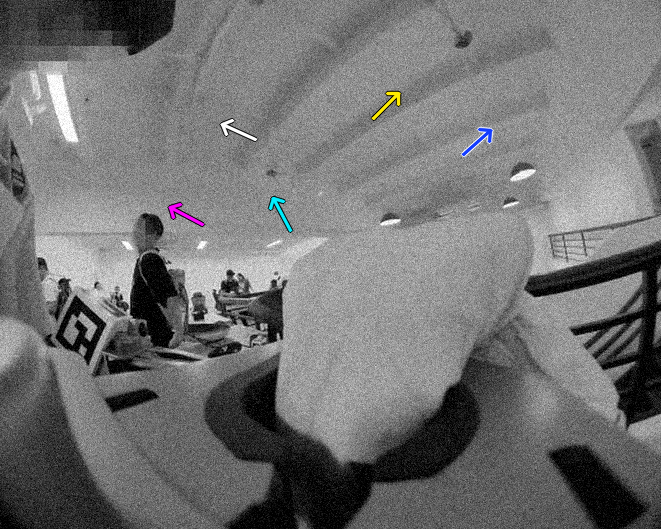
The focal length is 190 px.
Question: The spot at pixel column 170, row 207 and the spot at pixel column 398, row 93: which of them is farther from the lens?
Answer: spot at pixel column 170, row 207

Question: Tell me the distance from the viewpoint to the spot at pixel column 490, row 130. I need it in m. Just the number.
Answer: 2.69

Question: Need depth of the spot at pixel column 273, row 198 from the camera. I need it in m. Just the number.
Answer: 4.54

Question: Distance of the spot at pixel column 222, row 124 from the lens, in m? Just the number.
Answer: 2.46

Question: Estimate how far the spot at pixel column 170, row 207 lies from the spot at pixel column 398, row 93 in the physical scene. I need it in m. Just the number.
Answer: 4.57

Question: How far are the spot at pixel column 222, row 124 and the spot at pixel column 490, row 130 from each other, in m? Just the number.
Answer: 5.11

